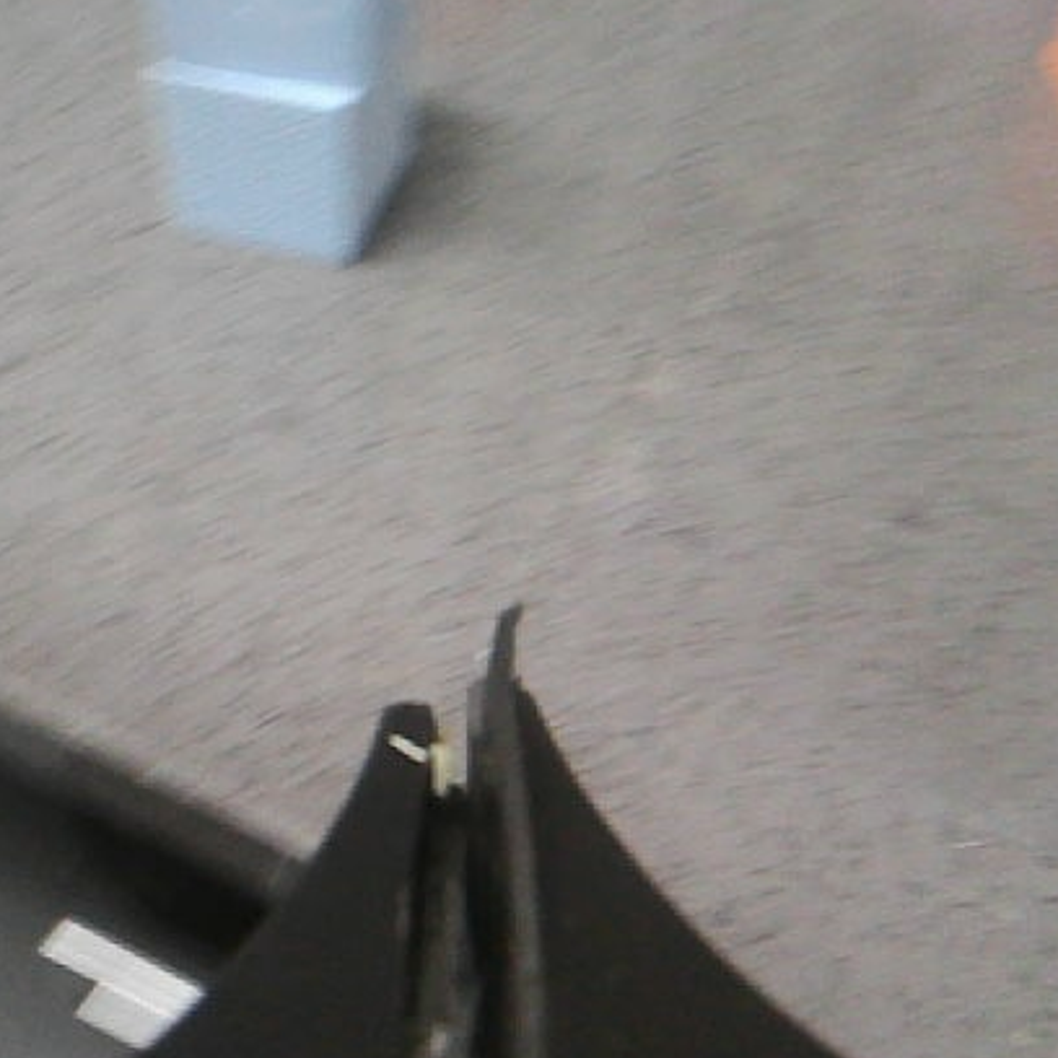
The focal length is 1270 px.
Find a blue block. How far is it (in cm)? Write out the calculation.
Position in the image: (281, 164)
Edge pixels: (168, 155), (398, 175)
Size in pixels = √((398 − 168)² + (175 − 155)²) = 231 px
Real size ≈ 7.5 cm
Distance from the camera = focal length × real size / size in pixels = 1270 × 7.5 / 231 = 41.2 cm
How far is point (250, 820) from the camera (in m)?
0.286
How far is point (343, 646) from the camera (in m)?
0.314
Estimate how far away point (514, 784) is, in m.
0.095
